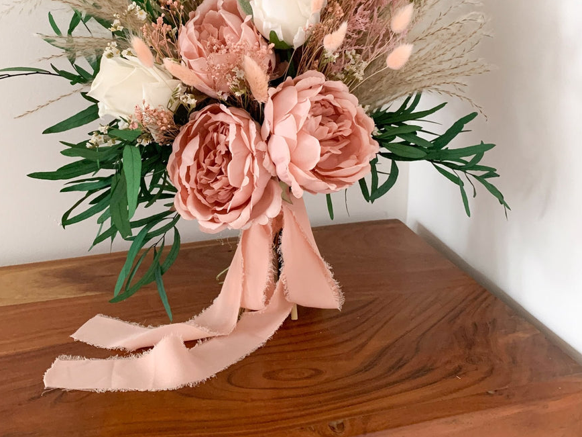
How far from the camera would you say the green foliage sprig located at (429, 150) is? 29.3 in
What's the camera depth reading for the dried floral accent located at (374, 4)? 27.3 in
The ribbon bow — depth? 29.9 in
So how far is the green leafy branch located at (121, 201) from the ribbon bow located at (213, 319)? 6.3 in
In this photo, does the green leafy branch located at (121, 201) lie less than 40 in from the point the shot was taken from? Answer yes or no. Yes
For the log: distance between the ribbon tail located at (173, 358) and the green foliage sprig located at (429, 150)? 11.8 in
